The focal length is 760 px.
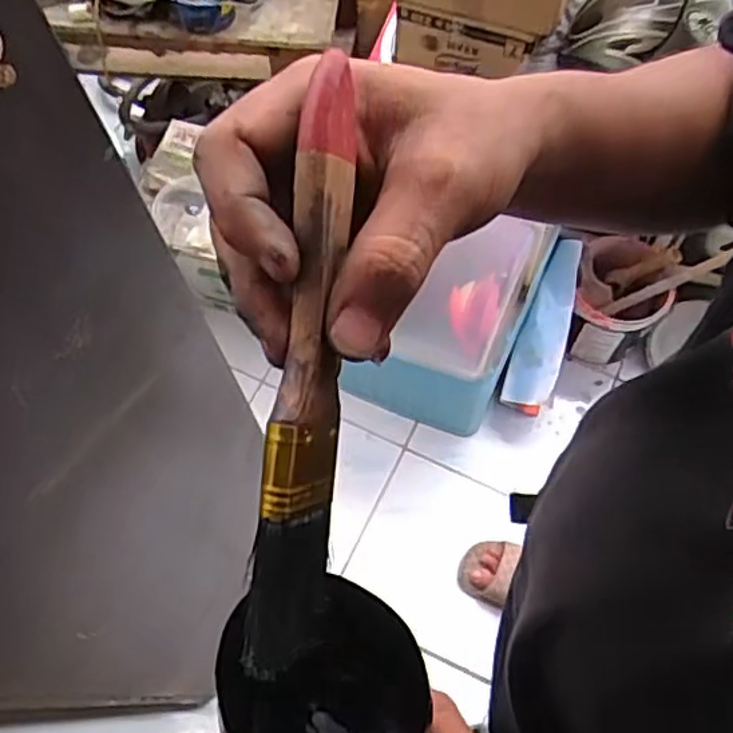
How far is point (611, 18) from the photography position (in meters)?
1.136

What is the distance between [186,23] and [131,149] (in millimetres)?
350

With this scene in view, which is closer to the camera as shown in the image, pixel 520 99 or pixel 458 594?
pixel 520 99

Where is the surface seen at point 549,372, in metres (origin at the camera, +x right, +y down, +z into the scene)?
(0.317, 0.011, 1.317)

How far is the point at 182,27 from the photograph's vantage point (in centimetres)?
126.1

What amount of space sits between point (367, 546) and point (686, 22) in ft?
3.046

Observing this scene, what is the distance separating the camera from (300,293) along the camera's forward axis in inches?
8.33

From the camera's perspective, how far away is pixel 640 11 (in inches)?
43.30

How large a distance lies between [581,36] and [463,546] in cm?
84.4

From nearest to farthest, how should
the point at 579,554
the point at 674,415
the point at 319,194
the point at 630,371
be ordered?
the point at 319,194 → the point at 674,415 → the point at 579,554 → the point at 630,371

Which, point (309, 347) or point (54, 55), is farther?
point (54, 55)

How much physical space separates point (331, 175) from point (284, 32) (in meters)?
1.160

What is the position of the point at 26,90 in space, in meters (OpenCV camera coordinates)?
(-0.162, -0.132, 0.362)

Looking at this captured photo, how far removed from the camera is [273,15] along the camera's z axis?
4.111 feet

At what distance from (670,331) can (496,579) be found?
60.7 cm

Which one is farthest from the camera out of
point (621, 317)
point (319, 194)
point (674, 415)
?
point (621, 317)

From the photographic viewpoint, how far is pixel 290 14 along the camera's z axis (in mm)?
1262

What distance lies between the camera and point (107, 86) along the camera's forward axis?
1610 mm

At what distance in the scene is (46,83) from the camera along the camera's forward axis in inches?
14.50

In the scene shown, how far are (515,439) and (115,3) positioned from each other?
3.304 ft

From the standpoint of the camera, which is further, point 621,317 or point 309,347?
point 621,317

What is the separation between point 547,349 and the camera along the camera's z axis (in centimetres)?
127.3

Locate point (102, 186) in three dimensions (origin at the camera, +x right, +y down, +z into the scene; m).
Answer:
(-0.148, -0.101, 0.427)
